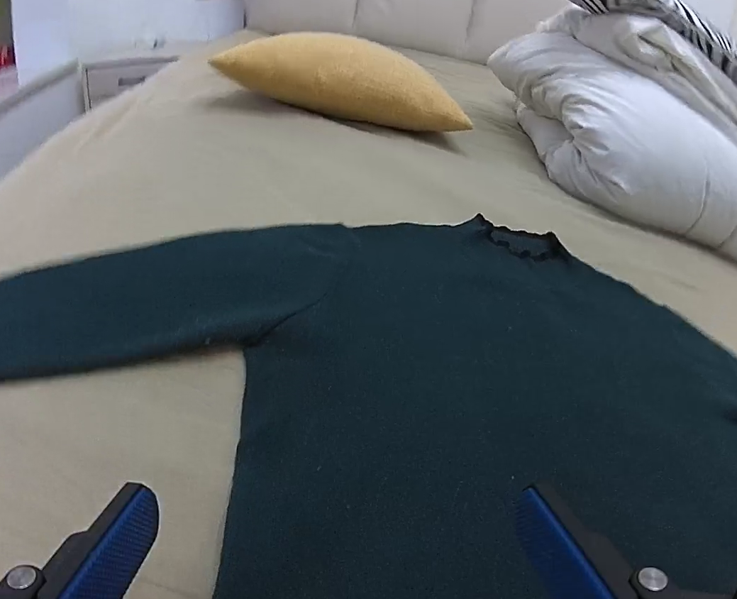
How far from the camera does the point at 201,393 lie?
0.797 feet

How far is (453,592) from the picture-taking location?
177 millimetres

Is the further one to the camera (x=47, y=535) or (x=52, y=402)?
(x=52, y=402)

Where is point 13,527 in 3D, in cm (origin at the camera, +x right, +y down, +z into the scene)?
(-18.5, 11.3, 14.8)

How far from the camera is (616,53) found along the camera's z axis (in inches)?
23.19

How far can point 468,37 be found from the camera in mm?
1516

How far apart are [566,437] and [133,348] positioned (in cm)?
29.3

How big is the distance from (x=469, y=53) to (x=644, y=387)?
1651mm

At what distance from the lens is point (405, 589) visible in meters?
0.175

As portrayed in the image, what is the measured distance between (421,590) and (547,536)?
121mm

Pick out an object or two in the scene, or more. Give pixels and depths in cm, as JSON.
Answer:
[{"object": "dark green long-sleeved sweater", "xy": [442, 378], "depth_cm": 28.5}]

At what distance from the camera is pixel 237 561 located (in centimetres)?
17.1

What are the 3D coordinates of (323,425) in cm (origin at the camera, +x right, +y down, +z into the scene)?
(-2.5, 7.1, 23.9)

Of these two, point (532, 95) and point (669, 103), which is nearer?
point (669, 103)

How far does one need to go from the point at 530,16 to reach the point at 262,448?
1.861 m

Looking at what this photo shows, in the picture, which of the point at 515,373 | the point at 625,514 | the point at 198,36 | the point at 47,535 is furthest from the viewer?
the point at 198,36

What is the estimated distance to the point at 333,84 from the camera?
2.077 ft

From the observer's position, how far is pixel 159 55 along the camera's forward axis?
136.7 centimetres
